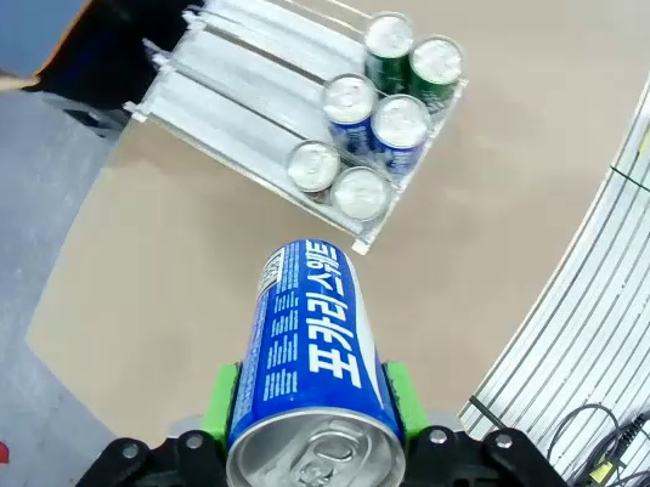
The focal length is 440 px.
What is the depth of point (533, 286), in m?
0.491
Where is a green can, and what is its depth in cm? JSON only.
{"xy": [436, 56], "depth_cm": 37.4}
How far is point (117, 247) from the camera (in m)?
0.578
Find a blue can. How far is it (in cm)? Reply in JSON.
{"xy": [350, 96], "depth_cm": 38.7}
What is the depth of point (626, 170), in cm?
58.9
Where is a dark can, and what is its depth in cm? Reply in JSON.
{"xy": [401, 118], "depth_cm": 37.9}
